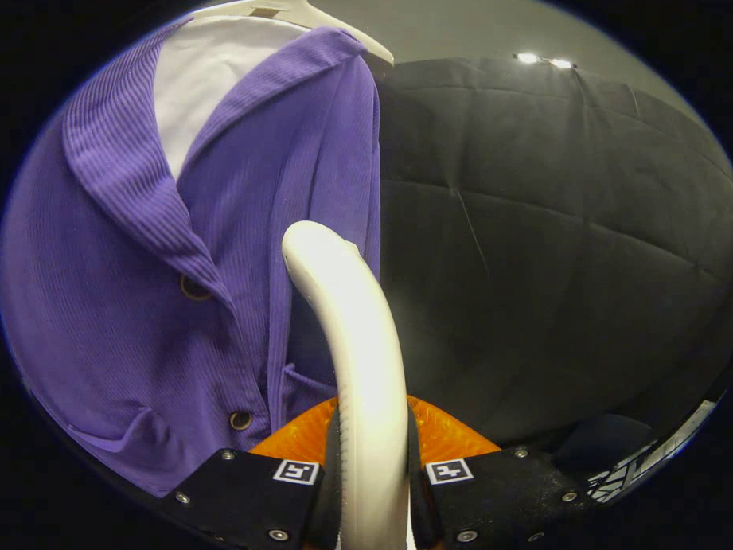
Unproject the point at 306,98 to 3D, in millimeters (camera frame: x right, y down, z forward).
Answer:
(-43, -144, 140)

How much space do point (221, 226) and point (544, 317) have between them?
24.74 inches

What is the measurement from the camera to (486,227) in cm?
56.1

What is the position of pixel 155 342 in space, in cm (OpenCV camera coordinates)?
(-12.5, 4.3, 11.1)

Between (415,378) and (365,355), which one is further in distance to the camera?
(415,378)

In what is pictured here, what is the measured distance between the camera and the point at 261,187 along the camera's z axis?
0.148m

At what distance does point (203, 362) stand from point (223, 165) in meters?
0.138

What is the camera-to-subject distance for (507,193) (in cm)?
52.2

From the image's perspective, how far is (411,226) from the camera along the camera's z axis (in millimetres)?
675

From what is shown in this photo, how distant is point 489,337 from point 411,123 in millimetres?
722

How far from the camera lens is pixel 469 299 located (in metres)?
0.599

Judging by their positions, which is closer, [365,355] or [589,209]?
[365,355]

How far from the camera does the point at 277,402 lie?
0.165m

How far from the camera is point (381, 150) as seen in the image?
71.0cm

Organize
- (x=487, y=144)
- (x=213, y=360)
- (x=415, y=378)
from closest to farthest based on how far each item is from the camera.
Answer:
(x=213, y=360), (x=487, y=144), (x=415, y=378)

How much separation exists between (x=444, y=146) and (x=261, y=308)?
67.0 centimetres

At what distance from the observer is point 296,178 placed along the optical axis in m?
0.159

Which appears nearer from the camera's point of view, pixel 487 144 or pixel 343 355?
pixel 343 355

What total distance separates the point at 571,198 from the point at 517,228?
0.166 metres

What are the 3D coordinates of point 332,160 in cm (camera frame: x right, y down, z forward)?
(-2.6, -9.7, 17.5)

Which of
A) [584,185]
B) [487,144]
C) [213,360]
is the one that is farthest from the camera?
[487,144]

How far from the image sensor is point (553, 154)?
0.435 m

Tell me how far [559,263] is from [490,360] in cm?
32.3
